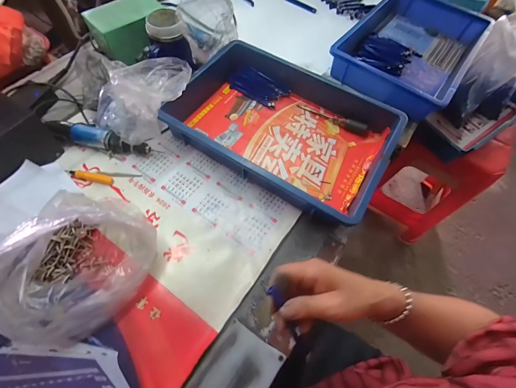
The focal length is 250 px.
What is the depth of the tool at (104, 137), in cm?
50.4
